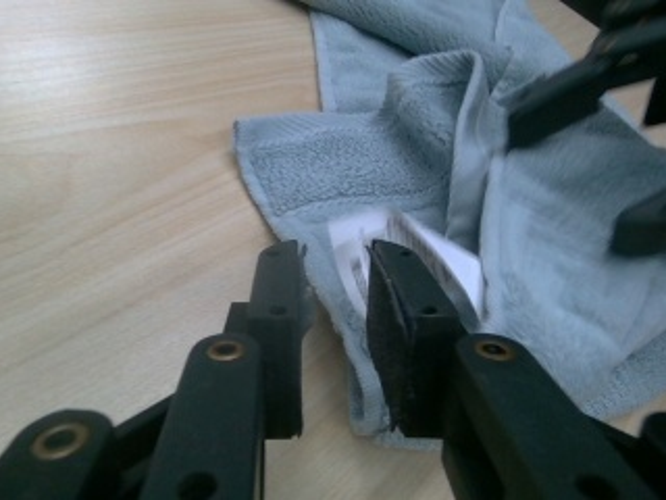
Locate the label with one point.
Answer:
(431,255)

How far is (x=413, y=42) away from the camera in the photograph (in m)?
0.273

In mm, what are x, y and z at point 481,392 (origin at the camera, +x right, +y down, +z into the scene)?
(20, 19, 63)

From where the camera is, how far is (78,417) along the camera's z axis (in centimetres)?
5.8

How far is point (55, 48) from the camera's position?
0.182 meters

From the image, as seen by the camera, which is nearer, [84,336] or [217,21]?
[84,336]

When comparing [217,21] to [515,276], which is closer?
[515,276]

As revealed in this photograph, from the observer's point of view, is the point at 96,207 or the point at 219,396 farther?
the point at 96,207

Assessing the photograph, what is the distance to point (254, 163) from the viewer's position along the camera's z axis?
184 millimetres

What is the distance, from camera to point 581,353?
12.8cm

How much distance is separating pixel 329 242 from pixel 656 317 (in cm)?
10.5

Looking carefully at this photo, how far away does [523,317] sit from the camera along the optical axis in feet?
0.422

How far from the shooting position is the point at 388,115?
21.5cm

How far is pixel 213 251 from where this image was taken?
156mm

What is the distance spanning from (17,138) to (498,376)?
0.169 metres

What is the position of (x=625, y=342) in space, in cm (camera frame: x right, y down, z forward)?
(8.5, 2.7, 14.0)

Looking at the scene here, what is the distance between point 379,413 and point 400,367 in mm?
39

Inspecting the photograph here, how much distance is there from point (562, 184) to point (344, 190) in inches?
3.26
